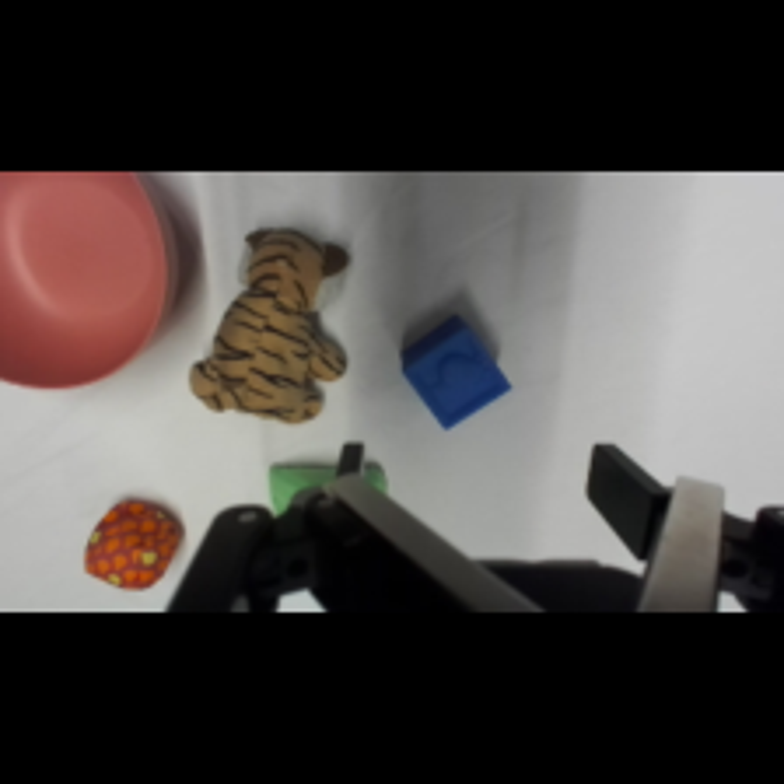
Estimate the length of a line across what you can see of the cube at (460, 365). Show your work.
True size ≈ 5.5 cm
Endpoints: (417, 394), (484, 350)
Size in pixels = sqrt((484 - 417)^2 + (394 - 350)^2) = 80 px
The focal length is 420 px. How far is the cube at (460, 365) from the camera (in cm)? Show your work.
Distance = focal length * true size / size in pixels = 420 * 5.5 / 80 = 28.9 cm
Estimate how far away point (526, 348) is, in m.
0.339
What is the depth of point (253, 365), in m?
0.260
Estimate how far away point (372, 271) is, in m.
0.318
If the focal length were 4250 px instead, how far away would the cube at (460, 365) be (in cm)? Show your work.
Distance = focal length * true size / size in pixels = 4250 * 5.5 / 80 = 292.2 cm
